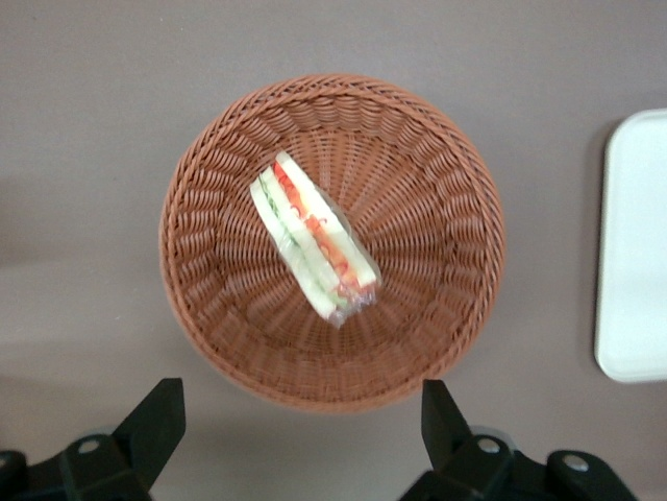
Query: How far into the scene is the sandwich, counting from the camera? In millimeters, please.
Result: That's 295 millimeters.
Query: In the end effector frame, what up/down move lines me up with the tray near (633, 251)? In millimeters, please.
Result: Moving 18 millimeters up aligns it.
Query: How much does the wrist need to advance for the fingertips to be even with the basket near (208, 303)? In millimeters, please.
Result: About 211 millimeters.
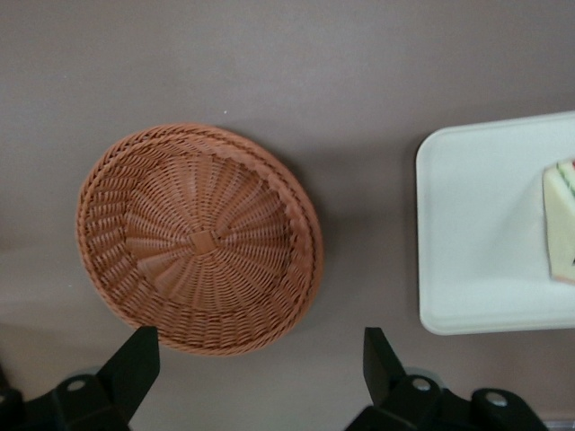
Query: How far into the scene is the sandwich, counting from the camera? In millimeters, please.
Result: That's 404 millimeters.
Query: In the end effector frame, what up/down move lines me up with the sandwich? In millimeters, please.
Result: Moving 12 millimeters up aligns it.
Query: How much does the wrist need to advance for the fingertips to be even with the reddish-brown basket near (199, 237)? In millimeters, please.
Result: About 282 millimeters.
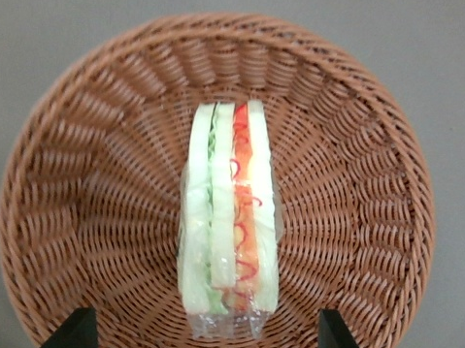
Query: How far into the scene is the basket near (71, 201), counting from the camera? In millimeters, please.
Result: That's 280 millimeters.
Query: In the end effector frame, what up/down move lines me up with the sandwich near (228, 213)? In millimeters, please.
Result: Moving 35 millimeters up aligns it.
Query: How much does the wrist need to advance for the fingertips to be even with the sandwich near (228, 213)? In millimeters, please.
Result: About 46 millimeters.
